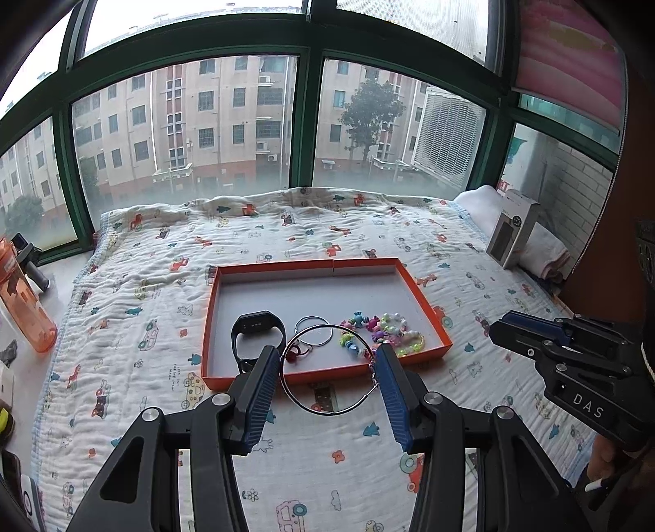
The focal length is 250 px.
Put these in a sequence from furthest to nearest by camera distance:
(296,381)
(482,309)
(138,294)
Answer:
1. (482,309)
2. (138,294)
3. (296,381)

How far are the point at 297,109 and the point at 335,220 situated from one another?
275mm

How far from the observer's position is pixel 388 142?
584 mm

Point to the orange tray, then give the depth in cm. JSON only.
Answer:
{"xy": [421, 298], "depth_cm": 35.9}

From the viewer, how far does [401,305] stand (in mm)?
379

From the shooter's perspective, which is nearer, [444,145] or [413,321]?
[413,321]

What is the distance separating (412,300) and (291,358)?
21.0cm

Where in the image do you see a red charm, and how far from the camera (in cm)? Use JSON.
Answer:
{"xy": [292, 355], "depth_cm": 28.6}

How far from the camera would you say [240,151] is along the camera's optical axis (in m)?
0.495

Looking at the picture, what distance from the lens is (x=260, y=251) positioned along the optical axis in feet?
1.470

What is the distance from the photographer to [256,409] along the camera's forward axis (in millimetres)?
79

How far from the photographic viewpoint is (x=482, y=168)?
0.670 meters

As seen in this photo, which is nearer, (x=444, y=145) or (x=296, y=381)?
(x=296, y=381)

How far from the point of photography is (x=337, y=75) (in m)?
0.428

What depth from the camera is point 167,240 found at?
43.8 cm

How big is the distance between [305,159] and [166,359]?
48.6 cm

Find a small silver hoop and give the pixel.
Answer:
(314, 330)

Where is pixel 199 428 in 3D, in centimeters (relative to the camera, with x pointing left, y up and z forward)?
(3.9, -4.4, 6.0)

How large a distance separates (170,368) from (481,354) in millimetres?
426

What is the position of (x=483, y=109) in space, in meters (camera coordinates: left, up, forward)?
(-0.506, 0.571, 0.551)

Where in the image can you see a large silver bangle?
(286, 382)

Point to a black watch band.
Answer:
[257, 334]
